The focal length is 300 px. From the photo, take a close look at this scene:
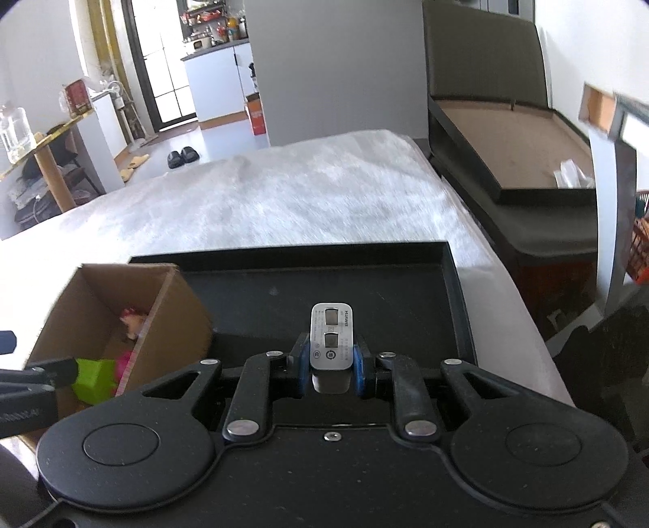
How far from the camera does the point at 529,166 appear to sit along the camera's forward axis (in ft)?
1.516

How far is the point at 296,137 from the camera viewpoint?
1471mm

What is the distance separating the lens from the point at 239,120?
2.333 m

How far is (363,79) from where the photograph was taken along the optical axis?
1284mm

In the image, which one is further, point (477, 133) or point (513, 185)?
point (477, 133)

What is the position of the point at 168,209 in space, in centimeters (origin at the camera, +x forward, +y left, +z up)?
(50.6, 31.0, 10.9)

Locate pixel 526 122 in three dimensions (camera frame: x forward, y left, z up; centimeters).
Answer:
(55.7, -46.6, 34.8)

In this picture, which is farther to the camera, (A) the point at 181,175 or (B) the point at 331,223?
(A) the point at 181,175

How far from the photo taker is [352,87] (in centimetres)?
130.9

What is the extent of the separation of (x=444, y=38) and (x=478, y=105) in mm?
184

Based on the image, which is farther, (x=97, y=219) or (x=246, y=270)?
(x=97, y=219)

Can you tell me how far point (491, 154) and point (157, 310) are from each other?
0.567m

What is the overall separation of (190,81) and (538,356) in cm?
283.2

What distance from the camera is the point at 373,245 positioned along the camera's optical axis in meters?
0.306

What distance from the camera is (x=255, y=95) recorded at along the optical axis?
184.3cm

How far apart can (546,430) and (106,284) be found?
0.341 m

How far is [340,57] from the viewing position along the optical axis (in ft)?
3.915

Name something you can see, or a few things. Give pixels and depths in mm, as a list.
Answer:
- white charger (332, 342): 125 mm
- flat black tray (325, 285): 314 mm
